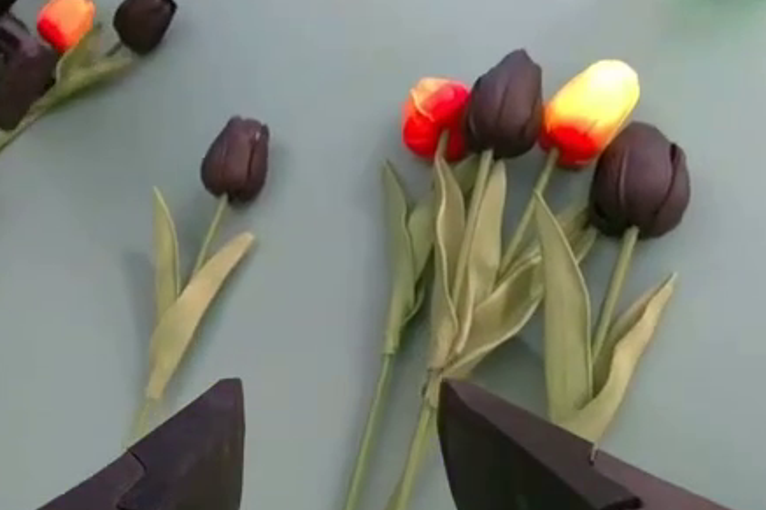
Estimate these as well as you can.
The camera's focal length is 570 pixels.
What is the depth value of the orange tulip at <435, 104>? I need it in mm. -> 258 mm
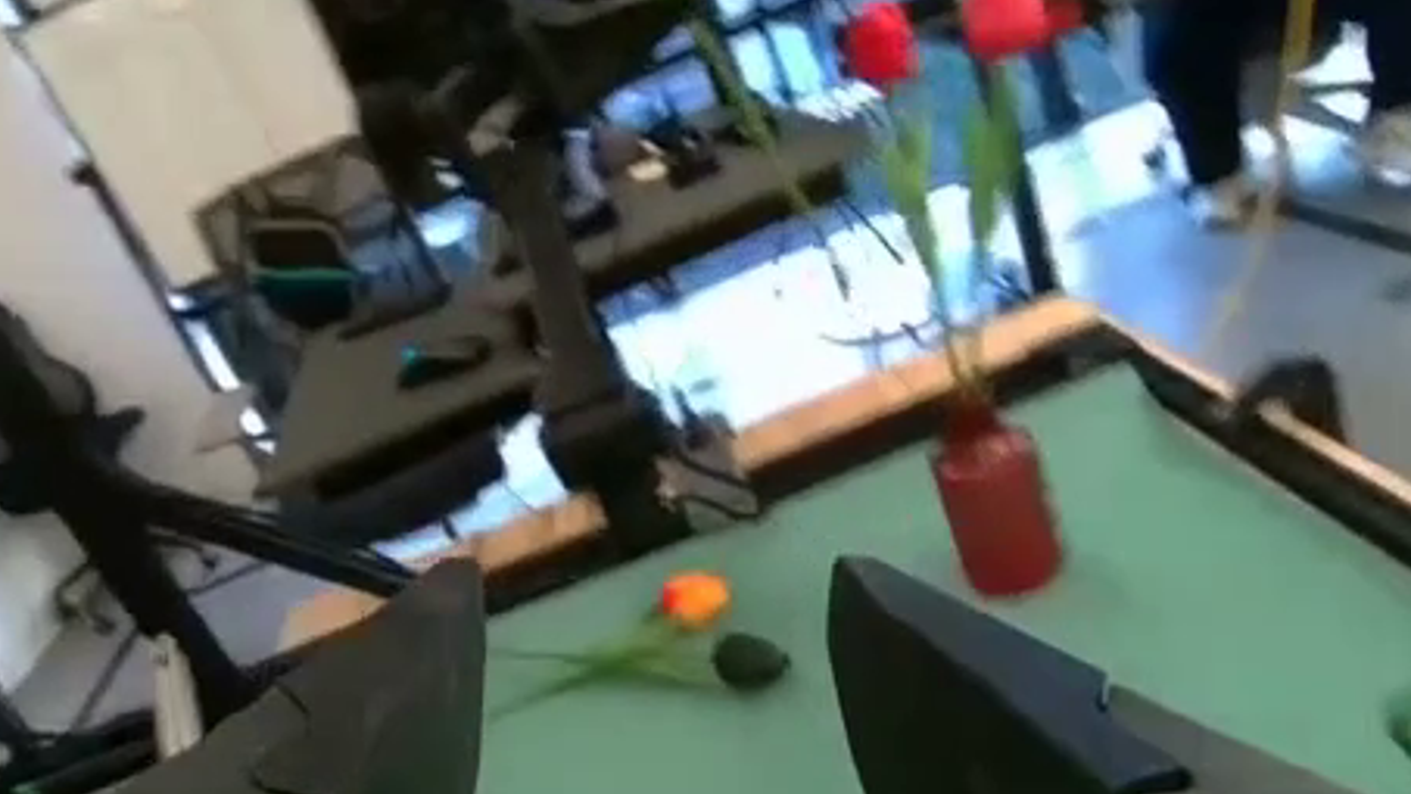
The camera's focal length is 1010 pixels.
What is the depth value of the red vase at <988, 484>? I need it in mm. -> 556 mm
